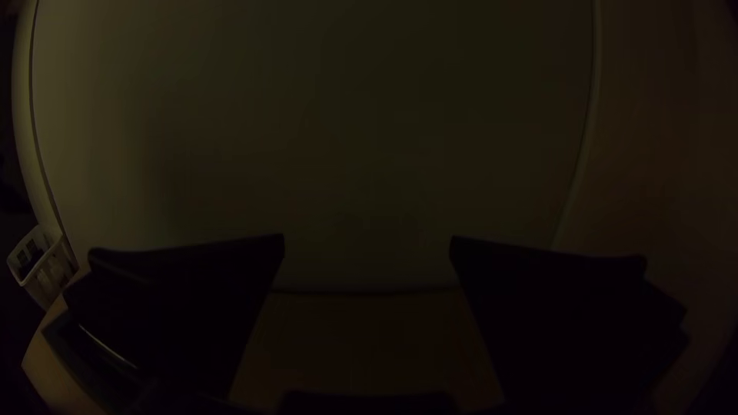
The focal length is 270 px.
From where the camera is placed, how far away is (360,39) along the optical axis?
367mm

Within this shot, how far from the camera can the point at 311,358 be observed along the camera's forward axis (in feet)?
1.265

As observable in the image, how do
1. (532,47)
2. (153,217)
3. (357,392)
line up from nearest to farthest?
1. (357,392)
2. (532,47)
3. (153,217)

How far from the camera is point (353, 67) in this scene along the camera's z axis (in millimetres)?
385

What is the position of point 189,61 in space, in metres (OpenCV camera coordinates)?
(-0.320, -0.204, 0.363)

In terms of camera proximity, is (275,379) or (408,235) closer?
(275,379)

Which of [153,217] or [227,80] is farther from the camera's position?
[153,217]

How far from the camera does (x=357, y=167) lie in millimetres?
454

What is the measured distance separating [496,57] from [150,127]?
68.4 cm

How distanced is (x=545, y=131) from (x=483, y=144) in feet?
0.495

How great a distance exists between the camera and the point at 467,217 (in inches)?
20.00

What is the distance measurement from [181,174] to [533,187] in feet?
2.451

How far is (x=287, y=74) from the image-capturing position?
38.6 cm

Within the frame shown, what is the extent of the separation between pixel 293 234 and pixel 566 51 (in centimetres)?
67.1

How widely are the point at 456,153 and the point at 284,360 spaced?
491mm

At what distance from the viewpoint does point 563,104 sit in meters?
0.418

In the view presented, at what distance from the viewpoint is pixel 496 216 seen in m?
0.513

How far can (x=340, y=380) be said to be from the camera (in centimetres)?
34.7

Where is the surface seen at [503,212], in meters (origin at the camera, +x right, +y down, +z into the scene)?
(0.292, 0.080, 0.510)

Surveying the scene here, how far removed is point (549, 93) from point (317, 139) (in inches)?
17.70

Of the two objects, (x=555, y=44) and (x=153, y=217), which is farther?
(x=153, y=217)

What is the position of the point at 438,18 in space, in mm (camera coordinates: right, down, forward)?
(112, -248, 354)

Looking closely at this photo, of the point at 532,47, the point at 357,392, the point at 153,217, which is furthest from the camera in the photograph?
the point at 153,217
